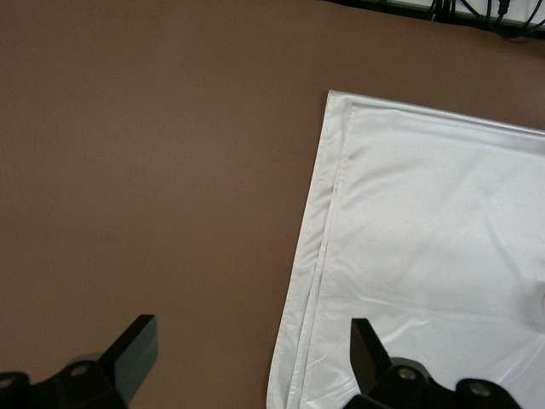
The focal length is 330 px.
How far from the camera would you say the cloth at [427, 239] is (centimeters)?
about 60.6 cm
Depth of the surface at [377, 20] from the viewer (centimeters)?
about 58.8 cm
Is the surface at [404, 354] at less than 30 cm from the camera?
no
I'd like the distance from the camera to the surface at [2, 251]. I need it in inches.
about 23.9 in
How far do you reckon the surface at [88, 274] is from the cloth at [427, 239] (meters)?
about 0.630 m
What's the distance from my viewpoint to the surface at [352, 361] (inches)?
about 5.7 in
